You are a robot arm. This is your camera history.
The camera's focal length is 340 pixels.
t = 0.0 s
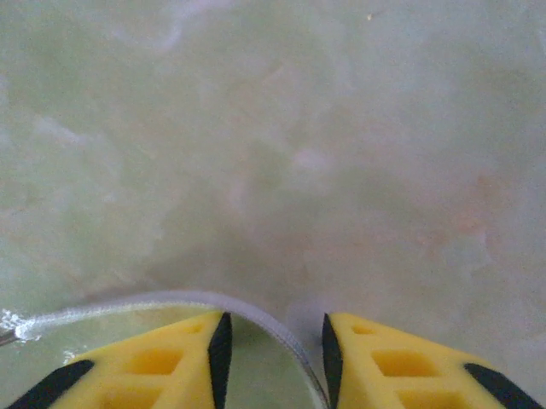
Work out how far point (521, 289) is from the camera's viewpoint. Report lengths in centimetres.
roughly 9.9 centimeters
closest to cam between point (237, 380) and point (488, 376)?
point (488, 376)
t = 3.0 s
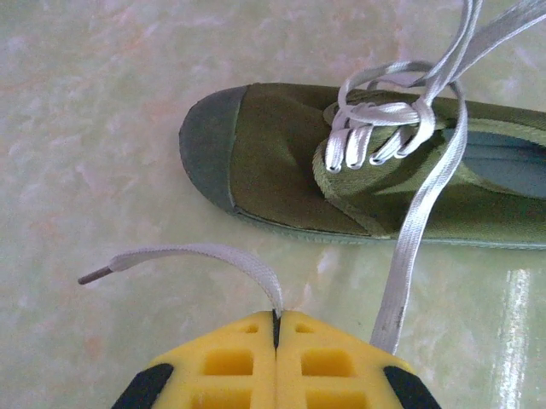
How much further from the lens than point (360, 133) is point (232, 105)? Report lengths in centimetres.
roughly 5.3 centimeters
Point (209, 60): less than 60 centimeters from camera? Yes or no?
yes
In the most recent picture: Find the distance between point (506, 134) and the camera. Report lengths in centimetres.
roughly 15.7 centimeters
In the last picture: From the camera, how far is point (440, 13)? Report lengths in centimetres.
roughly 27.6 centimeters
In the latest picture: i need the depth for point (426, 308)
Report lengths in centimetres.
roughly 19.2 centimeters
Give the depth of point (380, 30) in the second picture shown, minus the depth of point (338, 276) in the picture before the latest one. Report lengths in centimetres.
17.8 centimeters
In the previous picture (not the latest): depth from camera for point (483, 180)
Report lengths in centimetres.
roughly 9.9 centimeters
